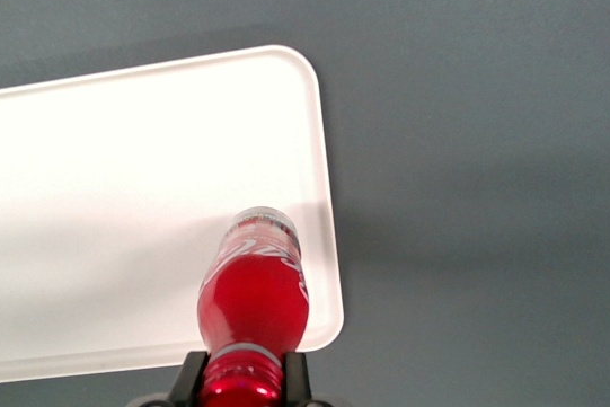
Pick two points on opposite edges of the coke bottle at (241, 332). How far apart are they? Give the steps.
Real size ≈ 4.5 cm
Endpoints: (199, 332), (303, 333)
Size in pixels = sqrt((303 - 199)^2 + (333 - 332)^2) = 104 px
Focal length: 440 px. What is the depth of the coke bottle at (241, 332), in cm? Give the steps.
Depth = focal length * real size / size in pixels = 440 * 4.5 / 104 = 19.0 cm
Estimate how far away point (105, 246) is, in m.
0.39
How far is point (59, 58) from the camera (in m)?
0.34
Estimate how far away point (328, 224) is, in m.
0.38
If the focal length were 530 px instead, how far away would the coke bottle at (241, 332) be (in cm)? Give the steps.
Depth = focal length * real size / size in pixels = 530 * 4.5 / 104 = 22.9 cm
